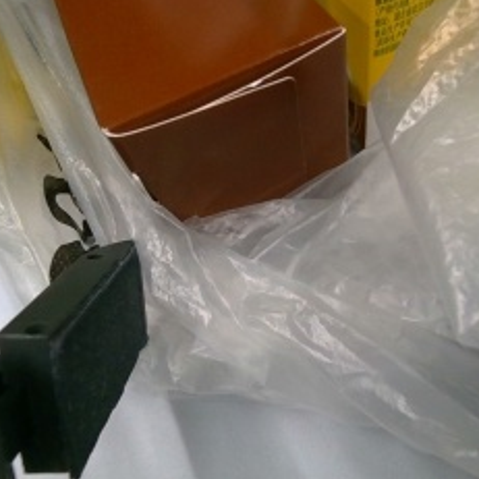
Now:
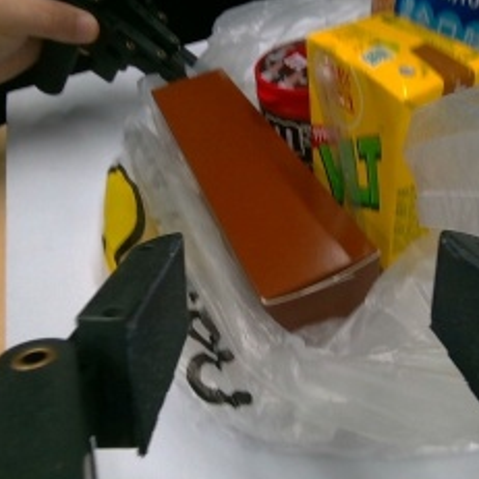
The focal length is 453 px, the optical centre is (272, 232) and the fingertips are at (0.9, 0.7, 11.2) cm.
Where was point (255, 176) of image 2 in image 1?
out of view
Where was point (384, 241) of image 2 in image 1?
[358, 26]
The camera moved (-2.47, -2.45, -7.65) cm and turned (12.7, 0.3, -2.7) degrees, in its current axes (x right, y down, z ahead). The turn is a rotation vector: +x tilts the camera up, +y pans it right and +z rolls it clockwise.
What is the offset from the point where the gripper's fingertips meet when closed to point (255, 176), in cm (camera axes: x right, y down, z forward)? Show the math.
In image 1: out of view, so can't triangulate
Depth by eye: about 20.7 cm
Right of the camera = (x - centre x) * depth / focal length = (255 - 272) * 20.7 / 453 = -0.8 cm
Down from the camera = (y - centre y) * depth / focal length = (176 - 232) * 20.7 / 453 = -2.6 cm
Offset = (right, down, depth) - fingertips = (-0.8, -2.6, 20.7) - (0.9, 0.7, 11.2) = (-1.7, -3.3, 9.5) cm
Between the fingers? no
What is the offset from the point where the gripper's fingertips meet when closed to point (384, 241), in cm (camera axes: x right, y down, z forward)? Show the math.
In image 1: (358, 26)
Lens distortion: small
Corrected for the turn = (358, 26) rotated by (-12.7, -0.3, 2.7) degrees = (356, 142)
Parallax in y = 142 - 241 = -99 px
Pixels from centre = 142 - 232 = -90 px
Depth = (focal length * move down - pixels from centre * move ahead) / parallax = (453 * (-2.45) - (-90) * (-7.65)) / (-99) = (-1109.85 - 688.5) / (-99) = -1798.35 / (-99) = 18.2 cm
Right of the camera = (x - centre x) * depth / focal length = (384 - 272) * 18.2 / 453 = 4.5 cm
Down from the camera = (y - centre y) * depth / focal length = (241 - 232) * 18.2 / 453 = 0.4 cm
Offset = (right, down, depth) - fingertips = (4.5, 0.4, 18.2) - (0.9, 0.7, 11.2) = (3.6, -0.3, 7.0) cm
Between the fingers? no
